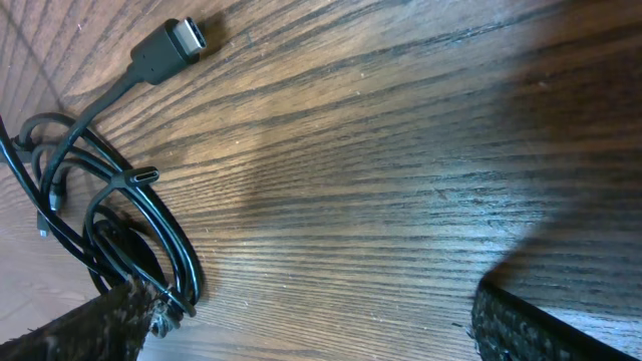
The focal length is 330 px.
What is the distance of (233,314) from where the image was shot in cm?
19.5

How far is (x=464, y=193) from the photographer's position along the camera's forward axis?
8.2cm

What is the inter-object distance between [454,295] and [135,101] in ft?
0.45

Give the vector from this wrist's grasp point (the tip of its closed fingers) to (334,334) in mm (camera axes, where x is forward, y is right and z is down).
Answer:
(55, 8, 37)

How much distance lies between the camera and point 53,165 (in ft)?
0.55

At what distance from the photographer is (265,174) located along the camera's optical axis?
115 mm

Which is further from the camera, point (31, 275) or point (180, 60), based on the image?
point (31, 275)

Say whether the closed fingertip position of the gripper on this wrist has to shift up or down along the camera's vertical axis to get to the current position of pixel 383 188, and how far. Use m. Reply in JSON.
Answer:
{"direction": "up", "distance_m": 0.032}

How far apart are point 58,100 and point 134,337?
139 millimetres

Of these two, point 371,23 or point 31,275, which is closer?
point 371,23

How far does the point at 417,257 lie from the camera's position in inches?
3.97

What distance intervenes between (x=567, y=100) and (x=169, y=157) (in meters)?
0.14

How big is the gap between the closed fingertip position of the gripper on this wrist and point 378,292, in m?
0.03

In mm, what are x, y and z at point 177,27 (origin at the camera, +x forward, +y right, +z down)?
(90, -39, -42)

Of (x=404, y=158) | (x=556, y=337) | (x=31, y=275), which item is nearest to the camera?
(x=556, y=337)

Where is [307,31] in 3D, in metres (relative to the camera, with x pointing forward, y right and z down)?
(0.080, -0.003, -0.036)

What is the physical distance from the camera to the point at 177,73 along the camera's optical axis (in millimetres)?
109

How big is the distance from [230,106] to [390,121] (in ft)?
0.17

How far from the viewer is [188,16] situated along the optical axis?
0.10 metres

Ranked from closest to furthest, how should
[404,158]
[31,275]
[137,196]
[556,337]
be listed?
1. [556,337]
2. [404,158]
3. [137,196]
4. [31,275]

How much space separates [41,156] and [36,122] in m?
0.04

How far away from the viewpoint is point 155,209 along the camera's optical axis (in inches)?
6.26

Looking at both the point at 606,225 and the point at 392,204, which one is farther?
the point at 392,204

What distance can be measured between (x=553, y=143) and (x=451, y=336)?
0.08 m

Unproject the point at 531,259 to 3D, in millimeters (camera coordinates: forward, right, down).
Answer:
(83, 55, 21)

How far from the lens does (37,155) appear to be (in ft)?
0.67

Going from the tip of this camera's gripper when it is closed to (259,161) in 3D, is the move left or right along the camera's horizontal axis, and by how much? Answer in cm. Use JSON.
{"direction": "left", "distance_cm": 2.0}
